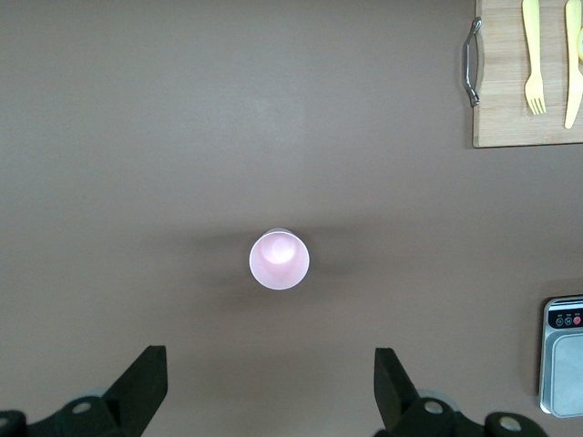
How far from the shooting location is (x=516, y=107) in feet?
1.692

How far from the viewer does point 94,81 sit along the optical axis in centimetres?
47.5

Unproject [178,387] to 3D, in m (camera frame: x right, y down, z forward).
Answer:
(-0.185, 0.262, 0.557)

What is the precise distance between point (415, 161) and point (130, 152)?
412mm

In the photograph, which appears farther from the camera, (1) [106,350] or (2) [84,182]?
(1) [106,350]

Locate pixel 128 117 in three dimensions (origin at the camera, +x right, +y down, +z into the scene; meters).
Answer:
(-0.229, -0.145, 0.486)

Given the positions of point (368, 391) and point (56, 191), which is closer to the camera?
point (56, 191)

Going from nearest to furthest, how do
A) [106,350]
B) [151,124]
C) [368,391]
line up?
[151,124] < [106,350] < [368,391]

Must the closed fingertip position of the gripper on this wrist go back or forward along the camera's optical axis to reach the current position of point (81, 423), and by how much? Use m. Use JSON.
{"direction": "back", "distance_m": 0.068}

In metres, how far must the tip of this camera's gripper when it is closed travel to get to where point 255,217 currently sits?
0.367

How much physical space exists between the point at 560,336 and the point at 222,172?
58.8 centimetres

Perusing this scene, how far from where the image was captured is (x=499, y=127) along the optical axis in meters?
0.519

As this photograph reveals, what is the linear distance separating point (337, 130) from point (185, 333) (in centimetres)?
38.3

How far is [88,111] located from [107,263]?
21.6 cm

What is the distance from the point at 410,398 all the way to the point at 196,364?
50.8 cm

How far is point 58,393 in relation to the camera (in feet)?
1.789

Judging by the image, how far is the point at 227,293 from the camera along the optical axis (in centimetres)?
53.8

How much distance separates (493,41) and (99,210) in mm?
613

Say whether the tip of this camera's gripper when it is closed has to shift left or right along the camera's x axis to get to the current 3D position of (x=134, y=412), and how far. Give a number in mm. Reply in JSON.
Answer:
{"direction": "left", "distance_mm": 45}

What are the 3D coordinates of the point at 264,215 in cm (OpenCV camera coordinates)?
(-4.4, -1.1, 52.2)

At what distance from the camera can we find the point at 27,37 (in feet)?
1.512

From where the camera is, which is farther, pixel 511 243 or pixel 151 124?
pixel 511 243

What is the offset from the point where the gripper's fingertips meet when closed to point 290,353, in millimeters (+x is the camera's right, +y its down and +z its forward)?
(4, 147, 397)

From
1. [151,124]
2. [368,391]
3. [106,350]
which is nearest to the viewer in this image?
[151,124]

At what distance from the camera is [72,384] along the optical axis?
54.4 centimetres

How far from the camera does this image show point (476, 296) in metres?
0.567

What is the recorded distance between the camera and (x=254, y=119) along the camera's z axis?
498 mm
